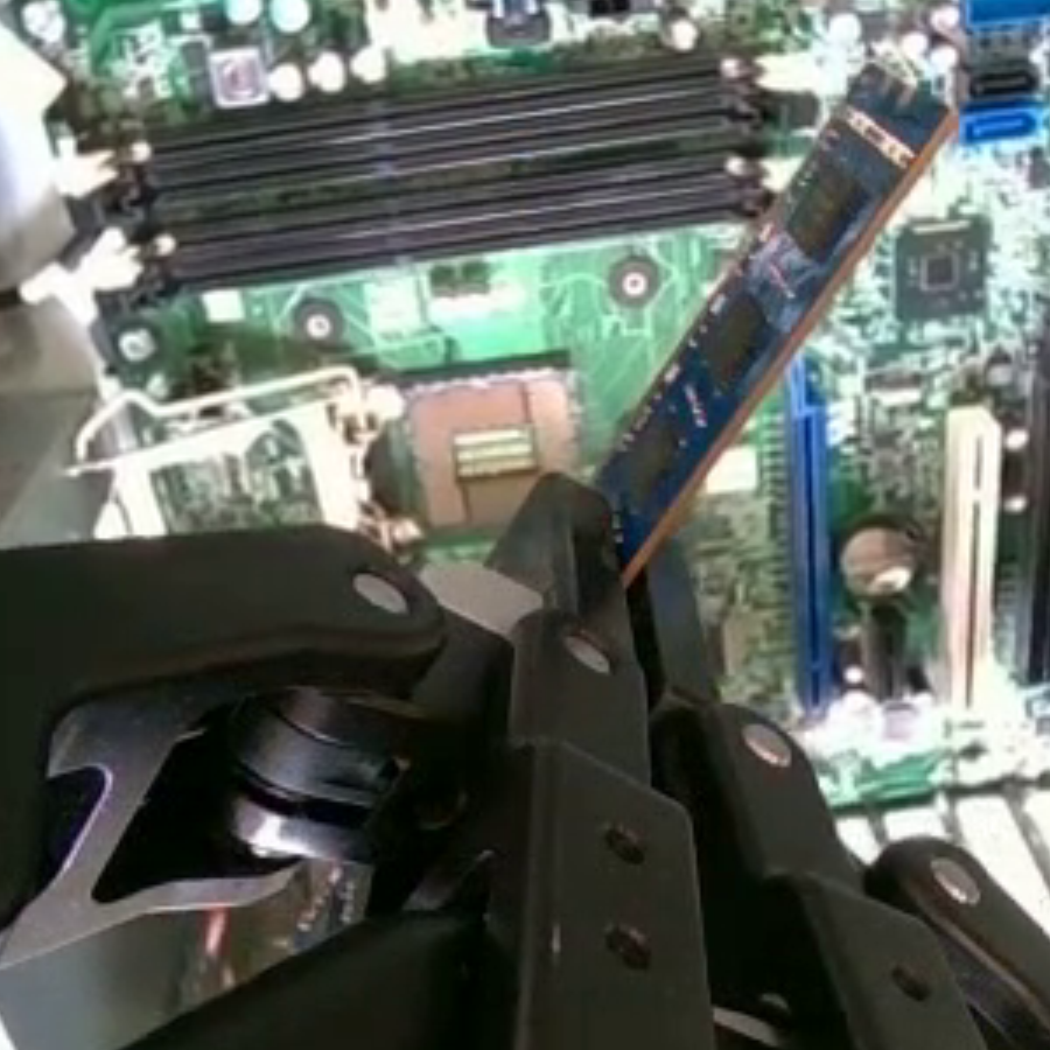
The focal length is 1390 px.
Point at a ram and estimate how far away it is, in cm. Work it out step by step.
Position in the image: (771, 309)
Opposite edges: (616, 515), (911, 94)
Apparent span = √((911 − 616)² + (515 − 94)²) = 514 px
Actual span ≈ 5.4 cm
Depth = focal length × actual span / apparent span = 1390 × 5.4 / 514 = 14.6 cm
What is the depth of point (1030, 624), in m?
0.37
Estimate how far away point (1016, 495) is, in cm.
34.4
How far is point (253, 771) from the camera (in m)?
0.11
